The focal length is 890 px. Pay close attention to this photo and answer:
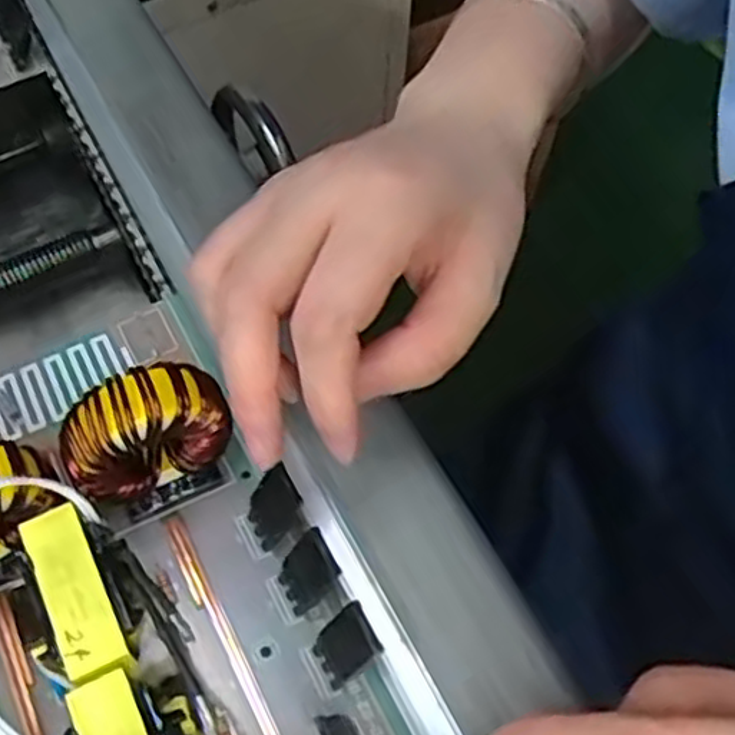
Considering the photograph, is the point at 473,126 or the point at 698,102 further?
the point at 698,102

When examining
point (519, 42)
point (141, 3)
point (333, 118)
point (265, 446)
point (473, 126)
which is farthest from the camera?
point (333, 118)

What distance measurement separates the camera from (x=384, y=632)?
0.263 meters

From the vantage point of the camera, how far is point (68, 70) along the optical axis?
0.393m

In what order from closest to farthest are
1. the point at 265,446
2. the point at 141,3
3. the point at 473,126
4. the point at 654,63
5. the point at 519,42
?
1. the point at 265,446
2. the point at 473,126
3. the point at 519,42
4. the point at 654,63
5. the point at 141,3

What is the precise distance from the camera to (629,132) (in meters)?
0.418

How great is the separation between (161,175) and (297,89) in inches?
22.88

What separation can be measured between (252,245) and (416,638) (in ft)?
0.398

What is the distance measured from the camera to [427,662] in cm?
25.7

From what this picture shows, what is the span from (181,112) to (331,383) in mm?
190

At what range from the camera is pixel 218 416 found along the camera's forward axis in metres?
0.265

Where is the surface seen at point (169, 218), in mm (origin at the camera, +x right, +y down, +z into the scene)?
(-76, -57, 337)

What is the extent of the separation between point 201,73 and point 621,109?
0.485m

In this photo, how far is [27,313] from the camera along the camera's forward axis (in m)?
0.443

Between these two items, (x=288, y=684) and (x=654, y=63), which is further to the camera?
(x=654, y=63)

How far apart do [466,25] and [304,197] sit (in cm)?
13.9

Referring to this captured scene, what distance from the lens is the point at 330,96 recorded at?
0.920 meters

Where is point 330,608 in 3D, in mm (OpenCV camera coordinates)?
(-12, 72, 269)

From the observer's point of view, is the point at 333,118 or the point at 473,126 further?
the point at 333,118

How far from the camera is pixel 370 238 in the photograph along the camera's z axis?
22.7cm

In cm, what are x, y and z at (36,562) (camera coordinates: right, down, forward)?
(-8.5, 5.0, 21.9)

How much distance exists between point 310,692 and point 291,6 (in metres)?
0.672

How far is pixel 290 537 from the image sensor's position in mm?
279
